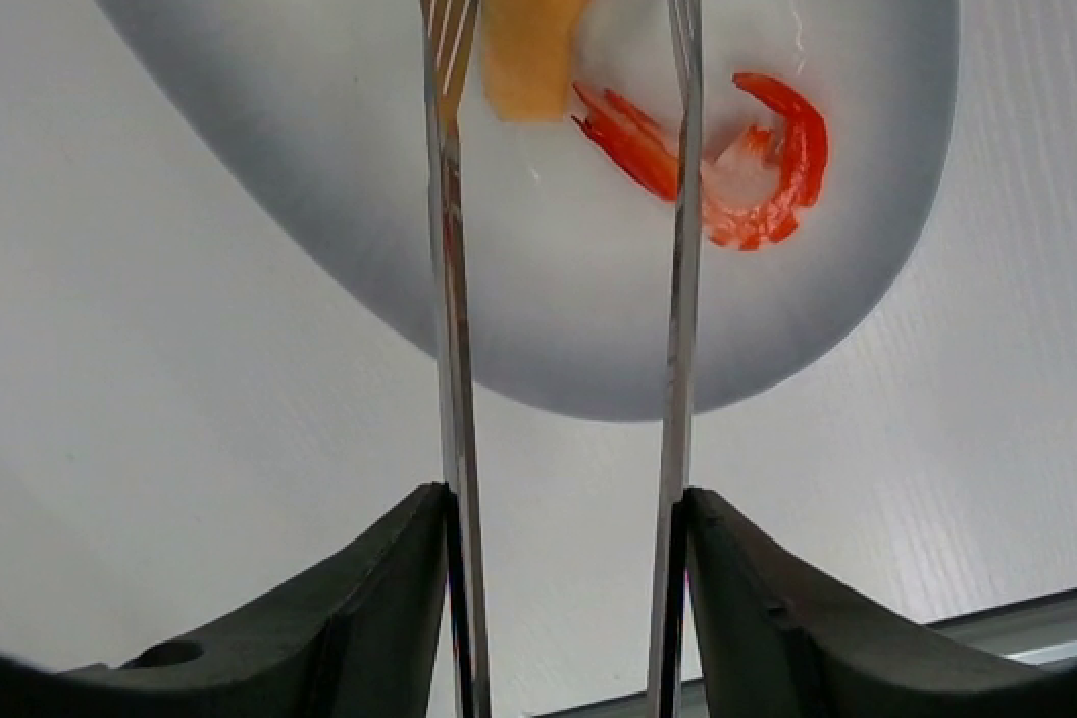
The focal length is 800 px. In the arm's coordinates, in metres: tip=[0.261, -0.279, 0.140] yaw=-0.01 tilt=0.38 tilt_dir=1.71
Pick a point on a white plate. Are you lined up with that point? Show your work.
White plate: at (268, 17)
Going straight down, the gripper lands at: (598, 292)
Error right in the image ~ -0.095 m
Error up in the image ~ 0.078 m
Image right, in the arm's axes = (cos(yaw), sin(yaw)) = (cos(-0.01), sin(-0.01)) = (1.000, -0.010)
Image up, in the arm's axes = (-sin(yaw), cos(yaw)) = (0.010, 1.000)
Move = error right * image right + error up * image up = -0.095 * (1.000, -0.010) + 0.078 * (0.010, 1.000) = (-0.094, 0.079) m
New position = tip + move = (0.261, -0.279) + (-0.094, 0.079) = (0.167, -0.200) m
Distance to move = sqrt((-0.094)**2 + 0.079**2) = 0.123 m
Lined up (within 0.02 m)? 0.123 >= 0.02, so no
